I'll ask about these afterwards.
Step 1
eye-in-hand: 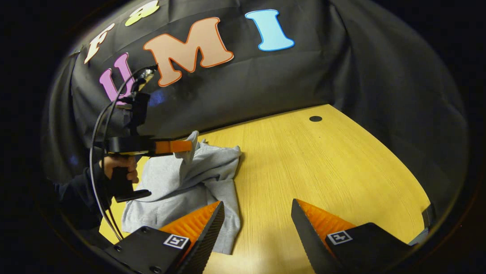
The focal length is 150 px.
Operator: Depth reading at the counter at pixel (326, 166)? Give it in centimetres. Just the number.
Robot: 30.6
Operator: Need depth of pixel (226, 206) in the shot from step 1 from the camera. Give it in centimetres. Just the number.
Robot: 28.0
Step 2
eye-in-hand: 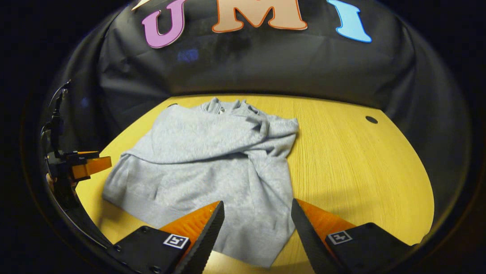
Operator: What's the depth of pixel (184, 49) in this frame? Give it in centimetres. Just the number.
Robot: 49.9
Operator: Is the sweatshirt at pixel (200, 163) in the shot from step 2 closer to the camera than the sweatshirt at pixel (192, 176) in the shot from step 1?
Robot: yes
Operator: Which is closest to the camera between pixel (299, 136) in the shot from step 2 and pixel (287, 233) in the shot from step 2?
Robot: pixel (287, 233) in the shot from step 2
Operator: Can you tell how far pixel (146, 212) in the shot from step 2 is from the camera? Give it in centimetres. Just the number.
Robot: 17.4
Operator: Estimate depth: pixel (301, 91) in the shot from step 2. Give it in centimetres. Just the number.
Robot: 53.1
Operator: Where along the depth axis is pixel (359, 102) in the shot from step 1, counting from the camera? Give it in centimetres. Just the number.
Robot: 56.9
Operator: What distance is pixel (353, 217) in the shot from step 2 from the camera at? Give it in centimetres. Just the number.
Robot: 14.2
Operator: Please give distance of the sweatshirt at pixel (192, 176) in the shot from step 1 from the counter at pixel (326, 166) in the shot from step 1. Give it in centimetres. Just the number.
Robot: 35.8
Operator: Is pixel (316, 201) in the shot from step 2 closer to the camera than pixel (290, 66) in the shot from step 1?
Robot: yes
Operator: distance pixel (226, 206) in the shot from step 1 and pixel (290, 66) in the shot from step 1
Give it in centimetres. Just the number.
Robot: 65.6
